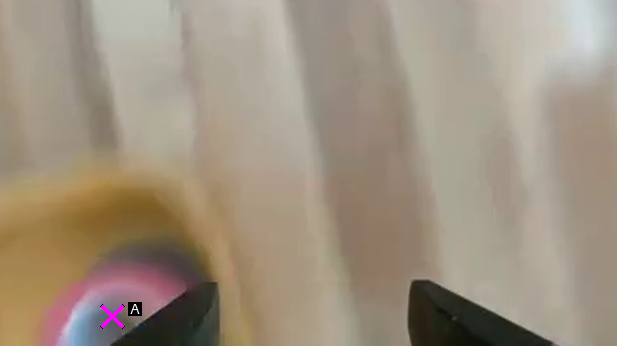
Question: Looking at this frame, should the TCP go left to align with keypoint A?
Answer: Yep.

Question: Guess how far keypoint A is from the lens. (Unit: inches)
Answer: 7.5

